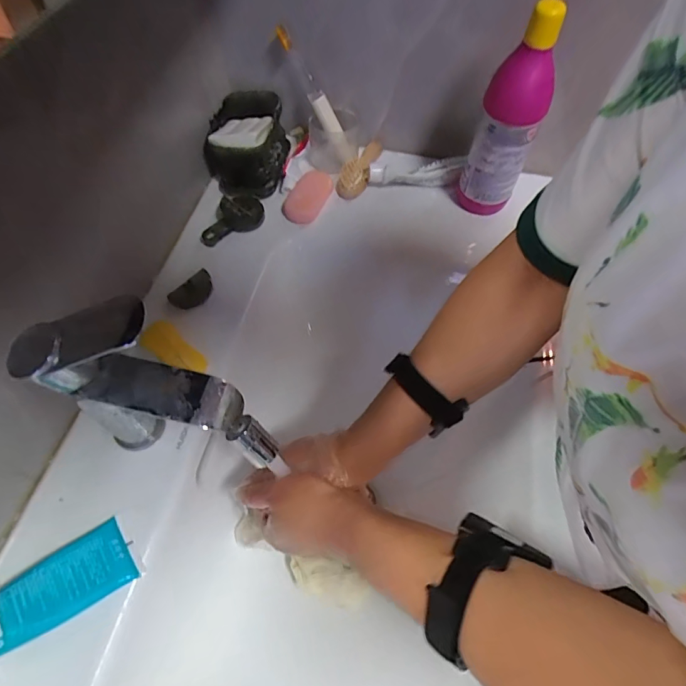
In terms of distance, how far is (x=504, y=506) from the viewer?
46.1cm

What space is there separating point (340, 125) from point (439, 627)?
641 mm

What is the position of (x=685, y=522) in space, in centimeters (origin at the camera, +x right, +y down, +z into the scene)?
(12.0, 6.3, 15.2)

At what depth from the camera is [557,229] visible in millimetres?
278

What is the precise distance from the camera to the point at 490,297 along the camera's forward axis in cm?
33.7

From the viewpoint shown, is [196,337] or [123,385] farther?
[196,337]

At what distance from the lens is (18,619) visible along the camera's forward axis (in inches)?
13.45

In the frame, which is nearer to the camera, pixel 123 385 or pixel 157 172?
pixel 123 385

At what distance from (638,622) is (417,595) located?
121mm

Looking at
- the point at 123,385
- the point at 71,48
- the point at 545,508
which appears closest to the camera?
the point at 123,385

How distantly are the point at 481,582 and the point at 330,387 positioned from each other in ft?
1.12

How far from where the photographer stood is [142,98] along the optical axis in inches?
23.85

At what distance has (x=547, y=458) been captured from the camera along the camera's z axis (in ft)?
1.44

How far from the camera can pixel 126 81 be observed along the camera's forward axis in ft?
1.83

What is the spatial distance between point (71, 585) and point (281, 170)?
1.822ft

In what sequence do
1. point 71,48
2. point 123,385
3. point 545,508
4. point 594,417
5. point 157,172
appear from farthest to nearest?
point 157,172, point 71,48, point 545,508, point 123,385, point 594,417

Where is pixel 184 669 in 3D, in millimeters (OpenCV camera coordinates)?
(-154, 318, 423)

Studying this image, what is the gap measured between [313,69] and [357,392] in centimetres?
50.3

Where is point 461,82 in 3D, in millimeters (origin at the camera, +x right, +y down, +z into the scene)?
(159, -349, 582)

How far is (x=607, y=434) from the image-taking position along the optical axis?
0.21 meters

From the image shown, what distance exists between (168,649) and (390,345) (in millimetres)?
421

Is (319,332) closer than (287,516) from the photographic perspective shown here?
No

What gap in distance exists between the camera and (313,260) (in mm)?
588
